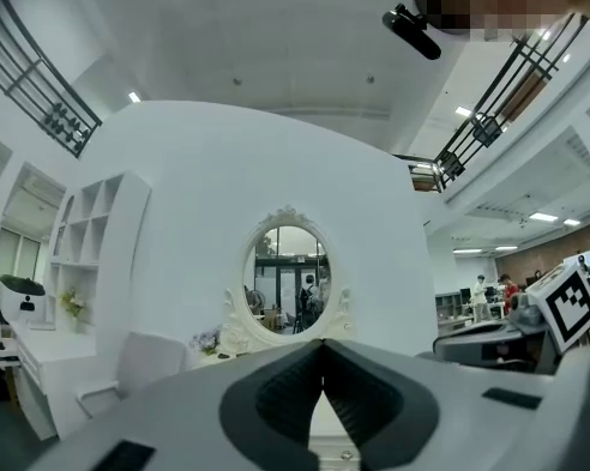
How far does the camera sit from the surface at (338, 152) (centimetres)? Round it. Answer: It's roughly 111 cm from the lens.
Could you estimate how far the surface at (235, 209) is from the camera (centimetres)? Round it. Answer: The surface at (235, 209) sits about 102 cm away.
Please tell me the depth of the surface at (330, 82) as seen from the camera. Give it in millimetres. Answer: I'd estimate 3280 mm.
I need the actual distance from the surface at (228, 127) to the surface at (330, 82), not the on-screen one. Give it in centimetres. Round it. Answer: I get 343 cm.
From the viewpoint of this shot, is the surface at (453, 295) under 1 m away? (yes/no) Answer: no
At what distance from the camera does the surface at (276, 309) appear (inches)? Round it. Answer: It's roughly 33 in from the lens.
